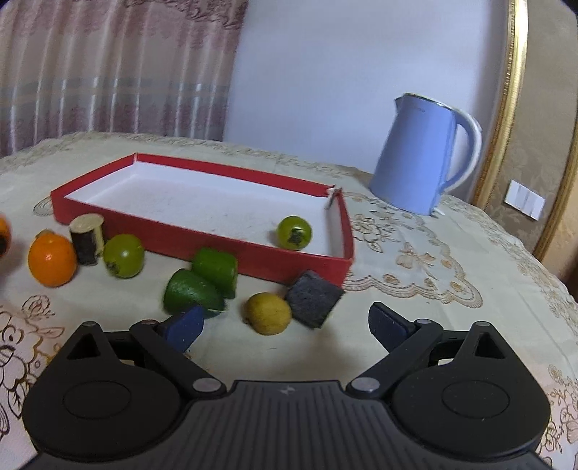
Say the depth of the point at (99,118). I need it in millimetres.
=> Approx. 760 millimetres.
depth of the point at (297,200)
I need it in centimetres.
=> Approx. 37 centimetres.
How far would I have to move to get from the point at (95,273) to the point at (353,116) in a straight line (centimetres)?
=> Approx. 110 centimetres.
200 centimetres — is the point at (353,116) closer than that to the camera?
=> Yes.
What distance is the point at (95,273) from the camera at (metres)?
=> Approx. 0.18 metres.
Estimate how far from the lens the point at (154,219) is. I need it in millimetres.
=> Approx. 267 millimetres.
